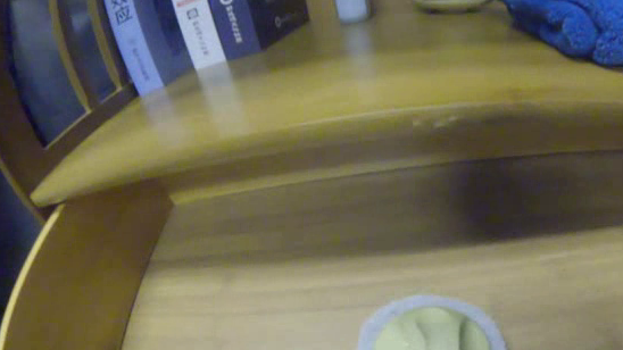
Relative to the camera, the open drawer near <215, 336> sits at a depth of 22 cm.
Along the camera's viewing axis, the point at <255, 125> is 17 cm out.
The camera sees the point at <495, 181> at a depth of 26 cm.
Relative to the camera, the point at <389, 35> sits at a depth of 27 cm.
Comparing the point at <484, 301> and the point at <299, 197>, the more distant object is the point at <299, 197>.
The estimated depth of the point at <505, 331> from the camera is 16 cm.
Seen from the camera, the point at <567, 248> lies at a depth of 19 cm.
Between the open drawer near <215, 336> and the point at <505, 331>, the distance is 18 cm.
